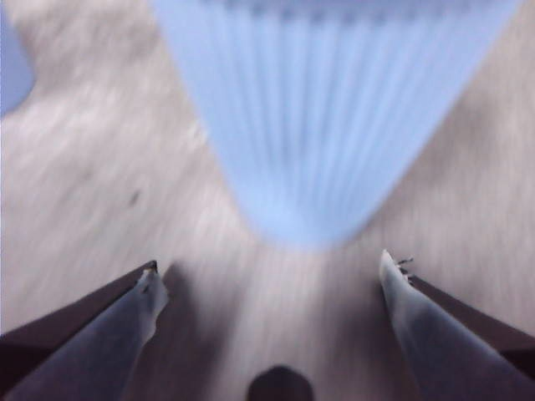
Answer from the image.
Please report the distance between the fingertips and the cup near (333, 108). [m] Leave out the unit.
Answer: 0.080
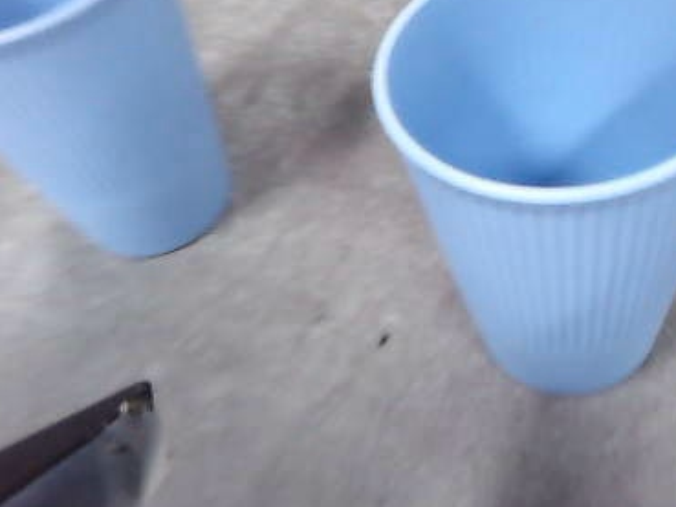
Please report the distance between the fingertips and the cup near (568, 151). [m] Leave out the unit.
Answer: 0.132
